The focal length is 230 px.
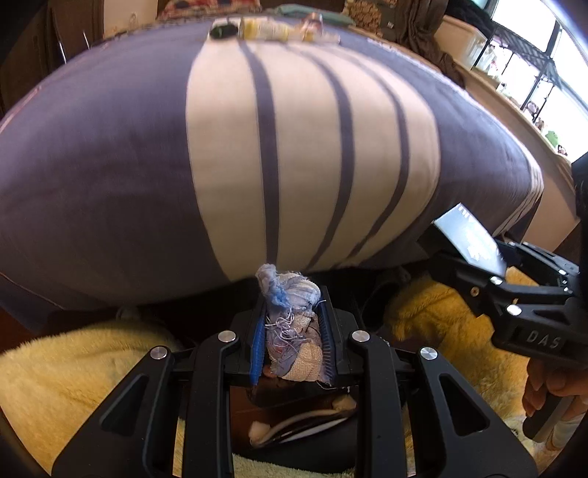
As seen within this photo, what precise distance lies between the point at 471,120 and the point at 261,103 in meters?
0.27

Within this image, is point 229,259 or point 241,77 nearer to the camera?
point 241,77

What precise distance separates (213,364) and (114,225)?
0.12 meters

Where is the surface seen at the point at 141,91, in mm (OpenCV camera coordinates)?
(-103, -98, 102)

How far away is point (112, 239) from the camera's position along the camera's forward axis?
0.411 ft

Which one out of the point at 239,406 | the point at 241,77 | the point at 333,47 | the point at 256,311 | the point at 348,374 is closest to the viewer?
the point at 348,374

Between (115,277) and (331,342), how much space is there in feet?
0.63

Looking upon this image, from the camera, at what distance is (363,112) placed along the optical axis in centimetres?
13.5

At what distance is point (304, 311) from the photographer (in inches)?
4.05

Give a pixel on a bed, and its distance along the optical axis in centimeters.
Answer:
(110, 165), 10.0 centimeters

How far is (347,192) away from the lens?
15.9cm

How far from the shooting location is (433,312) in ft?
1.12

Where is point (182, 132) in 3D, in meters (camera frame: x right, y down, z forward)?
(-0.064, -0.060, 0.109)

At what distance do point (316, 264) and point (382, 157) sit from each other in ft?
0.51

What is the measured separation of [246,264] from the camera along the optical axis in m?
0.20

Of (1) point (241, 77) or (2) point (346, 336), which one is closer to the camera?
(2) point (346, 336)

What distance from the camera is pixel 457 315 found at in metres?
0.29

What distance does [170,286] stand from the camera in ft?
0.67
